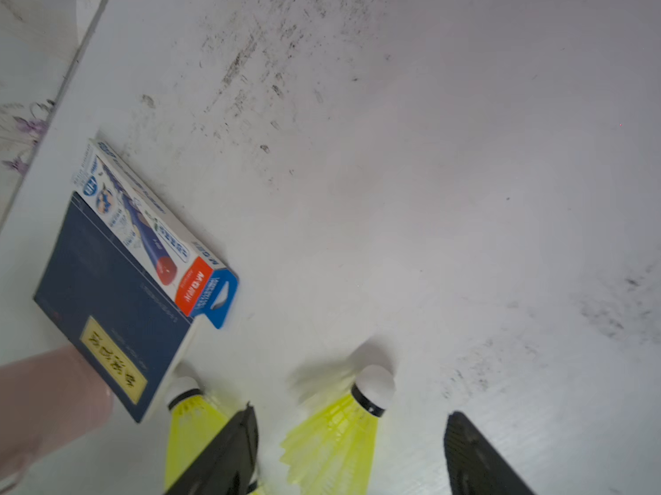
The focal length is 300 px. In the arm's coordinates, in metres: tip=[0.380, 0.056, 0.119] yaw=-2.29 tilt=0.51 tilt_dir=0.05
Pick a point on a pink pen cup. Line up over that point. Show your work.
Pink pen cup: pixel (7, 422)
Where the gripper would land: (405, 321)
Gap right in the picture: about -0.305 m
Gap up in the picture: about -0.092 m
Picture right, in the arm's axes = (cos(yaw), sin(yaw)) = (cos(-2.29), sin(-2.29)) = (-0.659, -0.752)
Picture up, in the arm's axes = (-sin(yaw), cos(yaw)) = (0.752, -0.659)
Move = gap right * picture right + gap up * picture up = -0.305 * (-0.659, -0.752) + (-0.092) * (0.752, -0.659) = (0.132, 0.290) m
Goal = tip + move = (0.380, 0.056) + (0.132, 0.290) = (0.512, 0.346) m
Length of the move = sqrt(0.132^2 + 0.290^2) = 0.319 m
Already lined up (within 0.02 m)? 0.319 >= 0.02, so no
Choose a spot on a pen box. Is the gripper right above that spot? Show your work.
Pen box: pixel (155, 235)
Where the gripper would land: (405, 321)
Gap right in the picture: about -0.211 m
Gap up in the picture: about 0.052 m
Picture right, in the arm's axes = (cos(yaw), sin(yaw)) = (cos(-2.29), sin(-2.29)) = (-0.659, -0.752)
Picture up, in the arm's axes = (-sin(yaw), cos(yaw)) = (0.752, -0.659)
Move = gap right * picture right + gap up * picture up = -0.211 * (-0.659, -0.752) + 0.052 * (0.752, -0.659) = (0.178, 0.124) m
Goal = tip + move = (0.380, 0.056) + (0.178, 0.124) = (0.558, 0.180) m
Length of the move = sqrt(0.178^2 + 0.124^2) = 0.217 m
Lined up (within 0.02 m)? 0.217 >= 0.02, so no
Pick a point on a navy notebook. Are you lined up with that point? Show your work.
Navy notebook: pixel (108, 289)
Where the gripper would land: (405, 321)
Gap right in the picture: about -0.283 m
Gap up in the picture: about 0.000 m
Picture right, in the arm's axes = (cos(yaw), sin(yaw)) = (cos(-2.29), sin(-2.29)) = (-0.659, -0.752)
Picture up, in the arm's axes = (-sin(yaw), cos(yaw)) = (0.752, -0.659)
Move = gap right * picture right + gap up * picture up = -0.283 * (-0.659, -0.752) + 0.000 * (0.752, -0.659) = (0.186, 0.213) m
Goal = tip + move = (0.380, 0.056) + (0.186, 0.213) = (0.566, 0.269) m
Length of the move = sqrt(0.186^2 + 0.213^2) = 0.283 m
Lined up (within 0.02 m)? 0.283 >= 0.02, so no
